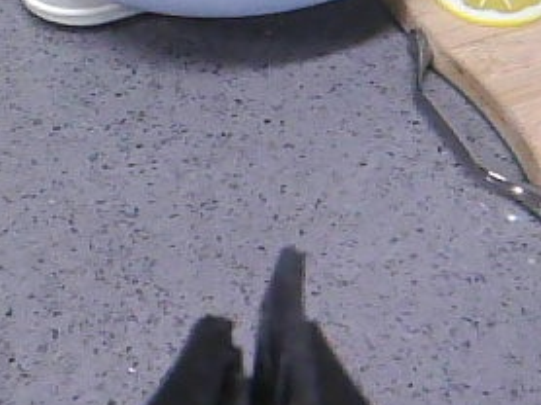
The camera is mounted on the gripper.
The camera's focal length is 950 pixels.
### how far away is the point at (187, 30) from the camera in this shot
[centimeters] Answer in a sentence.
Looking through the camera, the point at (187, 30) is about 45.0 cm away.

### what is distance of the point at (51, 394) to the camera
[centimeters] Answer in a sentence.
The camera is separated from the point at (51, 394) by 32.5 cm.

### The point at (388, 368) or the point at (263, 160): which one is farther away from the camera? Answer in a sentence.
Comparing the point at (263, 160) and the point at (388, 368), the more distant object is the point at (263, 160).

